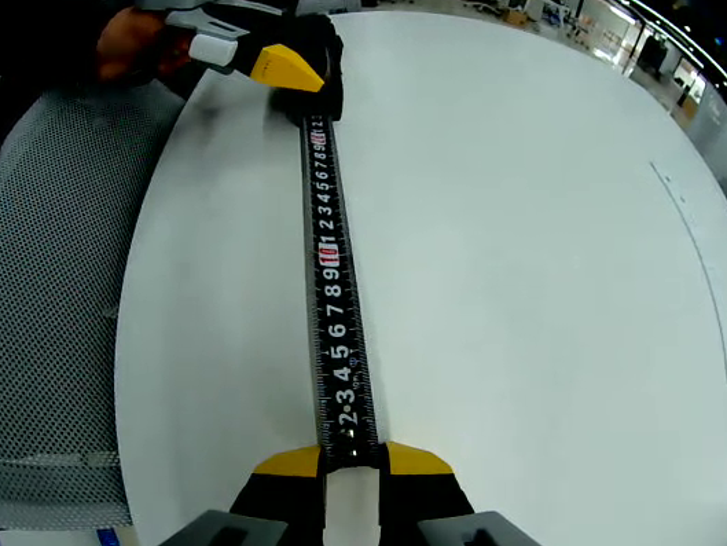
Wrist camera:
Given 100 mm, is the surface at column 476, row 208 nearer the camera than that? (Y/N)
N
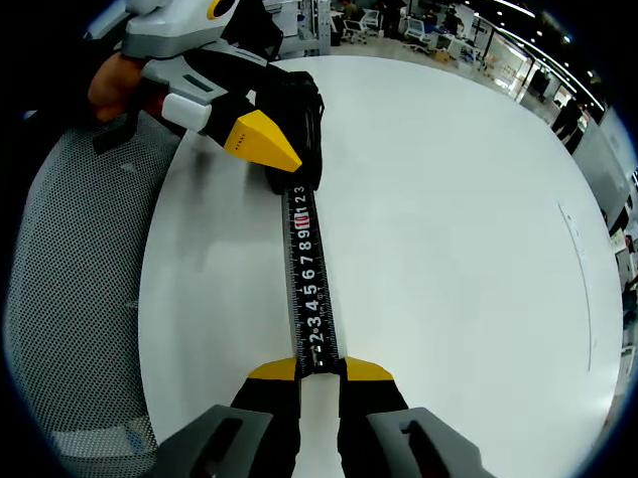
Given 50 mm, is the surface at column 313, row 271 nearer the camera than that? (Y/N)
N
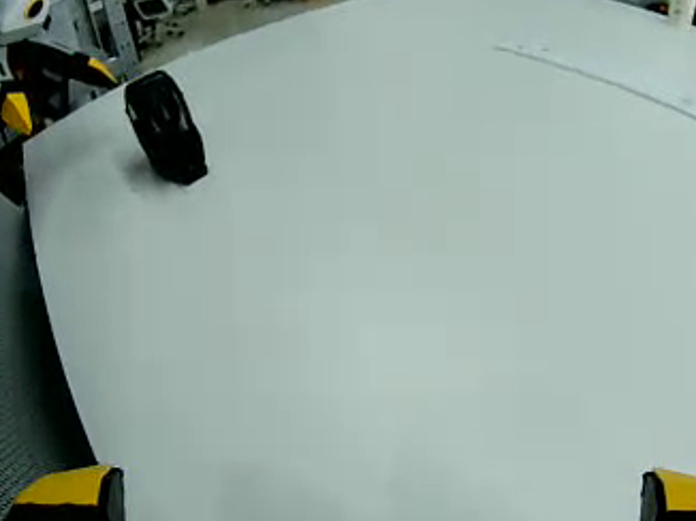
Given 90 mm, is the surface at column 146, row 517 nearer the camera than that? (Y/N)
N
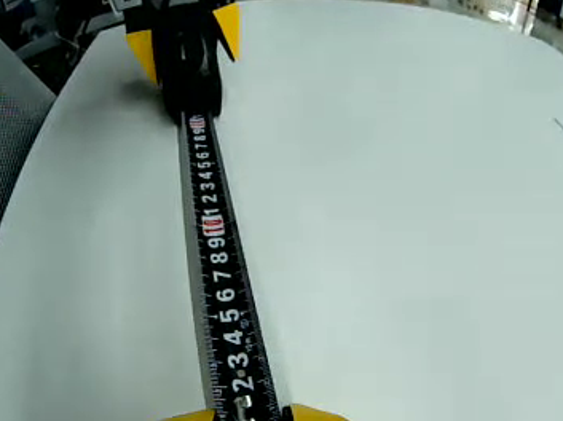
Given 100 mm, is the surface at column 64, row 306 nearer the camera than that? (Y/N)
N
